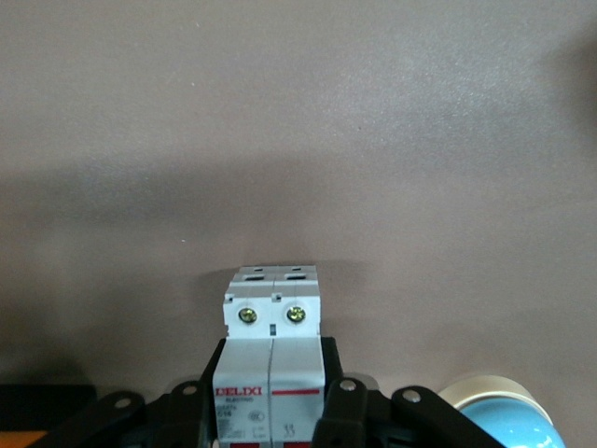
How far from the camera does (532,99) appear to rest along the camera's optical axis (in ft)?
0.511

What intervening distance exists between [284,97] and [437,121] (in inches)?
2.67

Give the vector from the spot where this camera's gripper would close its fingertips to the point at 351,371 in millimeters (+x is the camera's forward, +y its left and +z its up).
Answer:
(21, -37, -15)

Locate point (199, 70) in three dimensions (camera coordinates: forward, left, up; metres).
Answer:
(0.153, 0.043, 0.066)

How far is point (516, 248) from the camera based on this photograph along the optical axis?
0.559 ft

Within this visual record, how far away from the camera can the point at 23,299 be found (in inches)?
6.93

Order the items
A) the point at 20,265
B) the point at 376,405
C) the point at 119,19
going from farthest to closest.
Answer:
the point at 20,265
the point at 119,19
the point at 376,405

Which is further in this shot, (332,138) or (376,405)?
(332,138)

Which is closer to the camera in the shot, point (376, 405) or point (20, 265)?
point (376, 405)

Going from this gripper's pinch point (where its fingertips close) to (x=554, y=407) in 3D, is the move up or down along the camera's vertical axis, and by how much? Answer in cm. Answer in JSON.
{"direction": "down", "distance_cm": 3.7}

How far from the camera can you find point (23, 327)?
7.06 inches

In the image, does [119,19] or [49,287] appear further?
[49,287]

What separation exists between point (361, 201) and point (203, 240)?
0.248ft

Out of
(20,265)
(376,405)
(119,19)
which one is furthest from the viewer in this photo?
(20,265)

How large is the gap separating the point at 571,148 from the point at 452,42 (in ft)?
0.237

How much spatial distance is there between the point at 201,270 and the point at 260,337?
0.053 metres

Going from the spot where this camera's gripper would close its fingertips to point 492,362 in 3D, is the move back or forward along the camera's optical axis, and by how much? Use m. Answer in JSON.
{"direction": "forward", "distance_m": 0.020}

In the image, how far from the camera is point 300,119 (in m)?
0.158

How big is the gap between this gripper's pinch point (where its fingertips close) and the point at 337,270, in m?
0.048

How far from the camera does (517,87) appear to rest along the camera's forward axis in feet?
0.508

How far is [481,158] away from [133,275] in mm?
171

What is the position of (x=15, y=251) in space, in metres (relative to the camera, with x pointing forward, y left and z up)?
(0.171, 0.136, -0.012)

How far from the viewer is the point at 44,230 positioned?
169 mm

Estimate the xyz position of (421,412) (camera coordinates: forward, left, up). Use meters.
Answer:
(0.101, -0.034, -0.053)

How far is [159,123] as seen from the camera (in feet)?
0.519

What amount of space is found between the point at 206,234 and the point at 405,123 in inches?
4.06

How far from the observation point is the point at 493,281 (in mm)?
174
